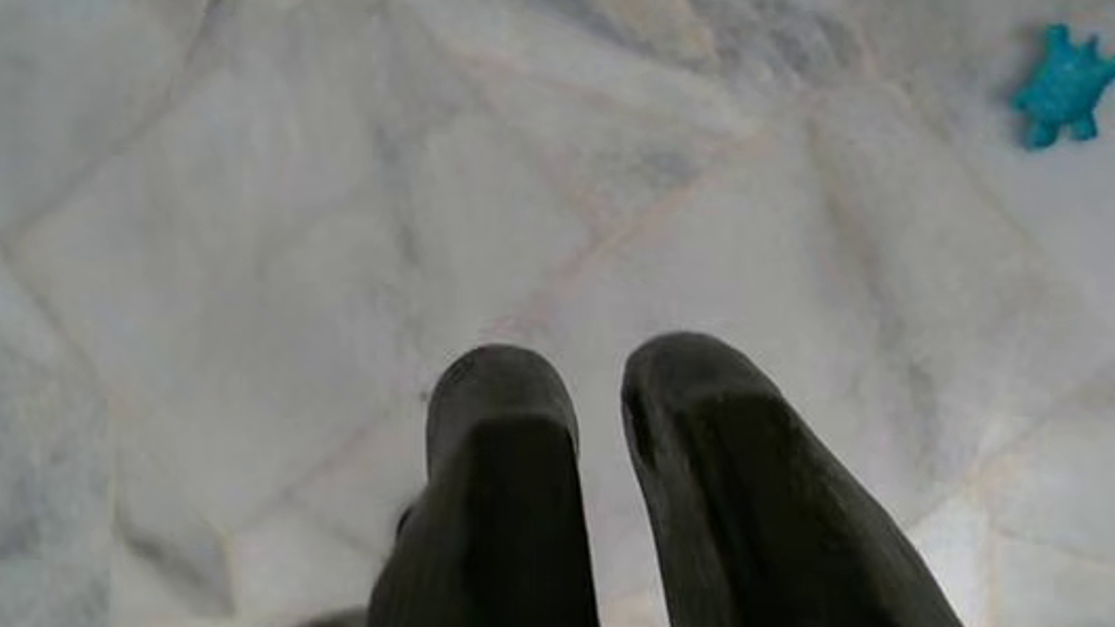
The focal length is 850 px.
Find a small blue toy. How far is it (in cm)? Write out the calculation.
Position in the image: (1063, 83)
Edges: (1043, 148), (1096, 38)
Size in the image = sqrt((1096 - 1043)^2 + (148 - 38)^2) = 122 px
Actual size: about 8.8 cm
Depth = focal length * actual size / size in the image = 850 * 8.8 / 122 = 61.3 cm
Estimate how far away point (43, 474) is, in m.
0.662
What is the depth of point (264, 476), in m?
0.651
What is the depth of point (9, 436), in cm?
66.6
